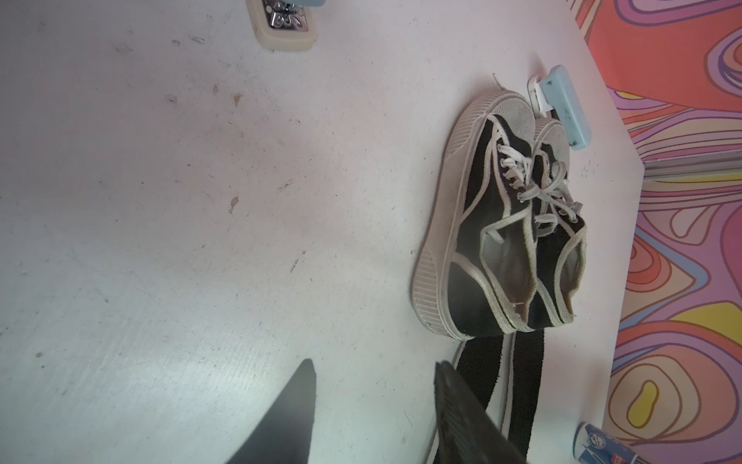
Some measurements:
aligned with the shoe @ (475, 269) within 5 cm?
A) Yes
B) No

B

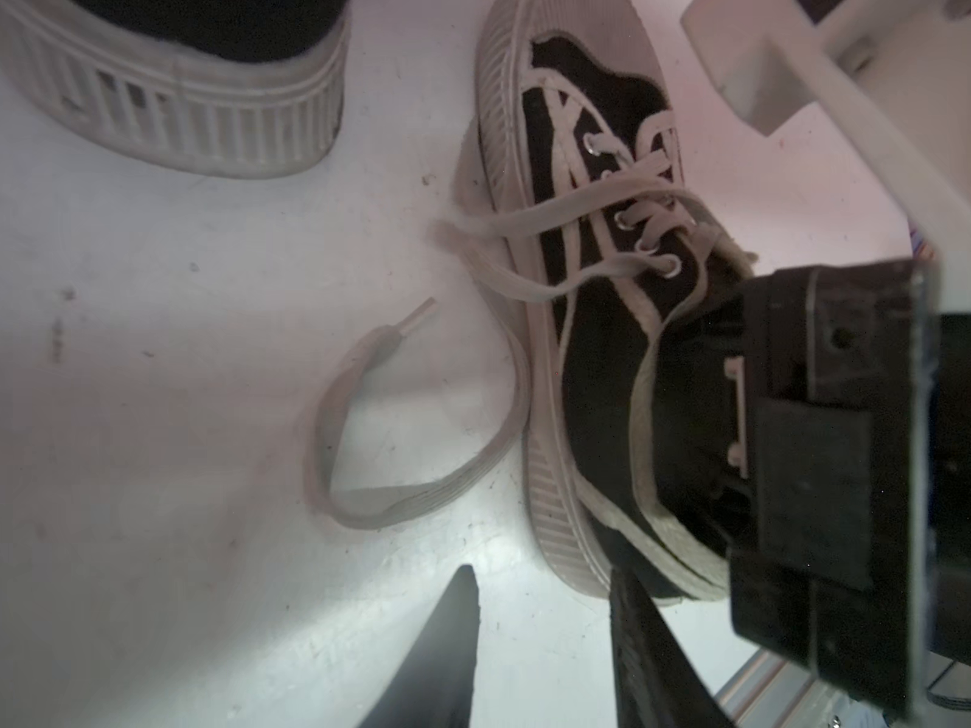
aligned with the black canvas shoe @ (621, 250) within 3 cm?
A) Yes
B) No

B

